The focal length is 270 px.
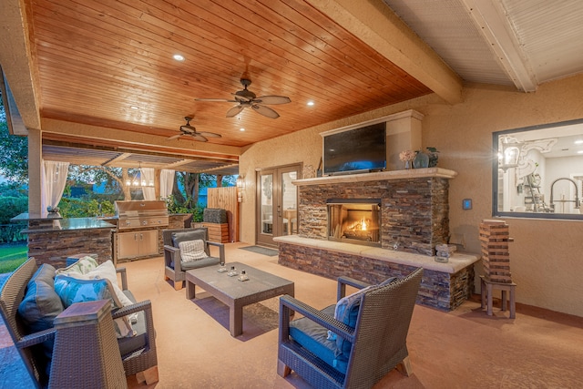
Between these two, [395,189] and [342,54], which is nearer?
[342,54]

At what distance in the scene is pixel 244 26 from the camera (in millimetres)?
2545

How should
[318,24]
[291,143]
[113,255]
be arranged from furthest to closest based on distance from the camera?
[291,143] > [113,255] > [318,24]

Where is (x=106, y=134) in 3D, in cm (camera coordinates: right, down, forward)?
(-400, -130, 585)

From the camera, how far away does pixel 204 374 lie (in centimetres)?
215

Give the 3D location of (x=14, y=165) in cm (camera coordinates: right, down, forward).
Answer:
(-926, -97, 905)

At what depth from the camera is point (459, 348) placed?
251 cm

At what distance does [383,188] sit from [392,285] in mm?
2868

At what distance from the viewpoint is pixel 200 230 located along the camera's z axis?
478 cm

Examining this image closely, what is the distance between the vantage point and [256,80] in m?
3.70

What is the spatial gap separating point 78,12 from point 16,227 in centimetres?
974

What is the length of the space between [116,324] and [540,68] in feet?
15.4

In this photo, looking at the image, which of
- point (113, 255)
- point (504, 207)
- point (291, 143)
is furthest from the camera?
point (291, 143)

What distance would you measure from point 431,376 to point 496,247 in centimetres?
192

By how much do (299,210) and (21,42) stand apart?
183 inches

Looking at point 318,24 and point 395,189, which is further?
point 395,189

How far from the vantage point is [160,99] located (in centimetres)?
430

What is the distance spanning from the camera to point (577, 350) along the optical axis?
2463 millimetres

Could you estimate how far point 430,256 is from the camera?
3.71 metres

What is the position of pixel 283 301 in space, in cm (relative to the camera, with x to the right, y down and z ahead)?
(-6, 81, 205)

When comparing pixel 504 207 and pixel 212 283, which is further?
pixel 504 207

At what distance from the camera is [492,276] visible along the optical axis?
10.5 ft

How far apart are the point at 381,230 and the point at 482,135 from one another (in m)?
1.95
